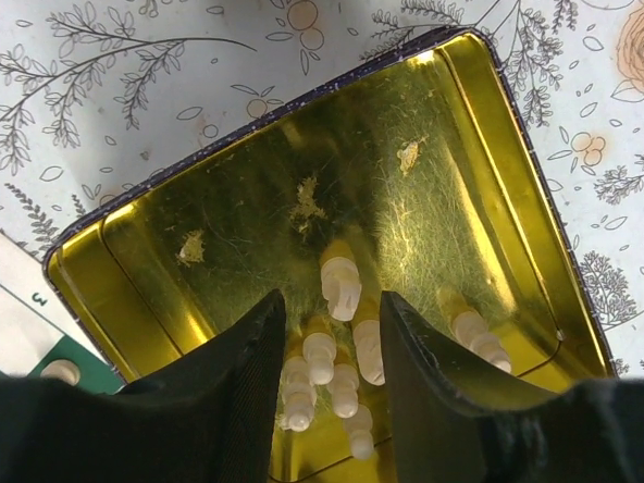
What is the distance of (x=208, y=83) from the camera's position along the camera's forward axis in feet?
0.656

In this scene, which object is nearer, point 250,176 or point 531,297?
point 250,176

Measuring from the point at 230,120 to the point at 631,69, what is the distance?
0.586ft

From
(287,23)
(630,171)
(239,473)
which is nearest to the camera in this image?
(239,473)

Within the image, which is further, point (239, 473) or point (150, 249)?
point (150, 249)

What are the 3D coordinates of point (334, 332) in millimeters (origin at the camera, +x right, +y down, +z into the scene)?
(6, 44, 228)

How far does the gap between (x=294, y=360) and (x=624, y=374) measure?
0.178 meters

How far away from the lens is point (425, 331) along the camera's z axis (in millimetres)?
106

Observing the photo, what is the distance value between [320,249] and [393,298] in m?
0.086

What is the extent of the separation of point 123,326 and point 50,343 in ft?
0.212

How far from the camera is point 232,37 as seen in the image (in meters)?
0.195

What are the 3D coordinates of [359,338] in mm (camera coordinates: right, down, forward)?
(18, 45, 219)

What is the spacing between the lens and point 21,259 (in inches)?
8.51

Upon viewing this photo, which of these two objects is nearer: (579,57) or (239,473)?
(239,473)

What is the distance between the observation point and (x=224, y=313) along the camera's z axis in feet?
0.735

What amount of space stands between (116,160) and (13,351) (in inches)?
4.25

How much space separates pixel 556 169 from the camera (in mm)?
214

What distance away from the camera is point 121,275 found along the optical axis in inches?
8.39

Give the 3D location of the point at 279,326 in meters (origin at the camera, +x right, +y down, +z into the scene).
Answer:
(-0.011, 0.023, 0.125)

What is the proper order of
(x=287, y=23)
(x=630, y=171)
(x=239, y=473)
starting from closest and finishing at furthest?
1. (x=239, y=473)
2. (x=287, y=23)
3. (x=630, y=171)

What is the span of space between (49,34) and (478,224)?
0.200 metres

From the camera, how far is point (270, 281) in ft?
0.722

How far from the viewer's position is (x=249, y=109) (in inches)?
8.00
